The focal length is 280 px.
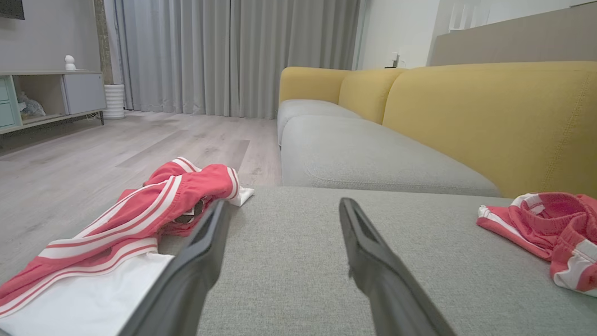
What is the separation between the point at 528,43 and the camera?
115.0 centimetres

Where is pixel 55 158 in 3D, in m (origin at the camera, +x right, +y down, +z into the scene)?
(-1.551, -0.068, 1.638)

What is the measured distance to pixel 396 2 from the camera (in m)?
2.416

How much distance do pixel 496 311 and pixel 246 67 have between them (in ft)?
12.366

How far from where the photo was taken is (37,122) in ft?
6.008

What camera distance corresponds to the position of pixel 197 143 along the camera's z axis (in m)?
2.242

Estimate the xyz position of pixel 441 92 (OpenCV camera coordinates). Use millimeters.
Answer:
(592, -311, 1181)

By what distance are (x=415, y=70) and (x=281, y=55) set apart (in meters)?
2.456

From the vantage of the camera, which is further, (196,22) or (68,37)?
(196,22)

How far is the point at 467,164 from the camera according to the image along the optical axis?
0.962 metres

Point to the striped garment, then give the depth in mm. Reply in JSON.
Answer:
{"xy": [121, 226], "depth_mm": 267}

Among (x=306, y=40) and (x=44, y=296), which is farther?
(x=306, y=40)

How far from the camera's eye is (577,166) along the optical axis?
26.68 inches

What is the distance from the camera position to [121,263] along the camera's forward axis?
10.27 inches

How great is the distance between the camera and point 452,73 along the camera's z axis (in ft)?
3.809

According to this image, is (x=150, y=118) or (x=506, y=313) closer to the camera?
(x=506, y=313)

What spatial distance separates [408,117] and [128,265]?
1.427 meters

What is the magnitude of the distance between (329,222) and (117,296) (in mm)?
259
